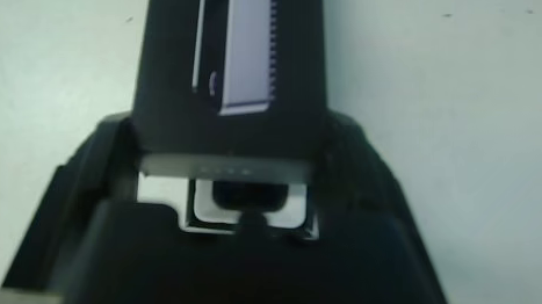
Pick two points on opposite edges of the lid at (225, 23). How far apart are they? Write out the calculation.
Physical size ≈ 5.2 cm
Endpoints: (147, 21), (322, 27)
Apparent size = √((322 - 147)² + (27 - 21)²) = 175 px
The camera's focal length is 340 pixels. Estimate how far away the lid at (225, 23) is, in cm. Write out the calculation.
Distance = focal length · physical size / apparent size = 340 · 5.2 / 175 = 10.1 cm
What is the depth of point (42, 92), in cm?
16.7
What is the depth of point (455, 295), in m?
0.141
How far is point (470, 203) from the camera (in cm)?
14.5
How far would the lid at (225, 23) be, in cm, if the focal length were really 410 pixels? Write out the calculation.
Distance = focal length · physical size / apparent size = 410 · 5.2 / 175 = 12.2 cm
